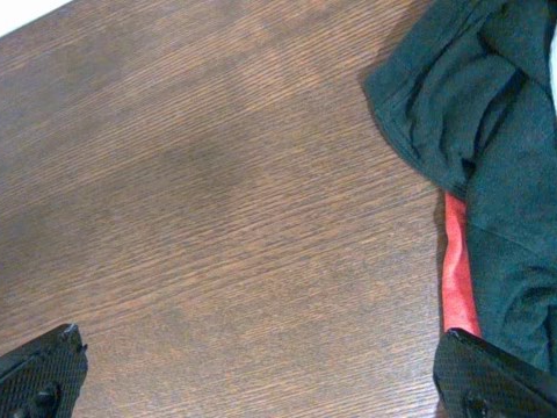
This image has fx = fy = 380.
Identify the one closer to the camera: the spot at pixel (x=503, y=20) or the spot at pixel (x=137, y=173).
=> spot at pixel (x=503, y=20)
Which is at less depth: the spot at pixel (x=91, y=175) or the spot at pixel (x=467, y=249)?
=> spot at pixel (x=467, y=249)
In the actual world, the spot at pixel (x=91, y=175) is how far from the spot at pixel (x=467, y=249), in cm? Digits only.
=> 25.6
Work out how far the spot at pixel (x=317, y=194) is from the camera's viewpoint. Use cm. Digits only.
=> 24.2
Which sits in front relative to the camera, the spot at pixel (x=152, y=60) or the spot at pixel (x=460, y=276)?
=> spot at pixel (x=460, y=276)
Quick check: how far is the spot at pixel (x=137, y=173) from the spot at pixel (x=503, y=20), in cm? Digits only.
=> 24.7
